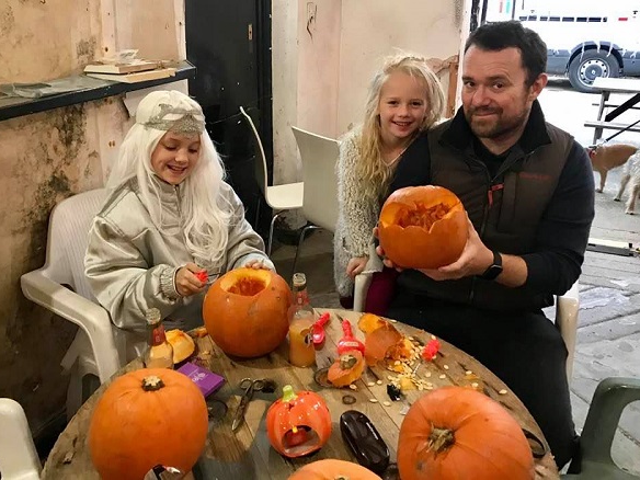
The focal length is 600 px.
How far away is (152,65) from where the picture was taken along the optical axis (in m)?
2.28

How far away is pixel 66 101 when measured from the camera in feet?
6.24

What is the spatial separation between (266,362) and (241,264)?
2.06 feet

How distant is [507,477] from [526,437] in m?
0.20

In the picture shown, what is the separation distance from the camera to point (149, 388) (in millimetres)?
1100

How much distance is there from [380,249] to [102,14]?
4.42 feet

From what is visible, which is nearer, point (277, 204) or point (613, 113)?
point (277, 204)

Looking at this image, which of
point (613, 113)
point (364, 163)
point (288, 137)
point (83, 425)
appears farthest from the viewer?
point (613, 113)

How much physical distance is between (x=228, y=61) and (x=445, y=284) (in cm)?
235

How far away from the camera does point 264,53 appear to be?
13.2 ft

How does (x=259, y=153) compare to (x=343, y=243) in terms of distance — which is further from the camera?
(x=259, y=153)

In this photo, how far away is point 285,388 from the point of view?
4.00 ft

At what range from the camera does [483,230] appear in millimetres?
1886

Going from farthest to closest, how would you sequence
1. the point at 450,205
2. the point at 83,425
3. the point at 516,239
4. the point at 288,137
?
the point at 288,137 > the point at 516,239 > the point at 450,205 > the point at 83,425

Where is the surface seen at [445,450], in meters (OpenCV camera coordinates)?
(0.21, 0.35, 1.01)

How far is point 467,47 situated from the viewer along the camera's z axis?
6.21 feet

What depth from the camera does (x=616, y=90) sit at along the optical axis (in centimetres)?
628

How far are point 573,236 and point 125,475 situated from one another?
1429mm

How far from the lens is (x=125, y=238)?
6.24ft

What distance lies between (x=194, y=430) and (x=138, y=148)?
3.60 ft

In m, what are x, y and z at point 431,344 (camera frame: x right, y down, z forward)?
(0.29, 0.27, 1.55)

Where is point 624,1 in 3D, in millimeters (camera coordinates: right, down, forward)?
(5175, -4057, 10253)
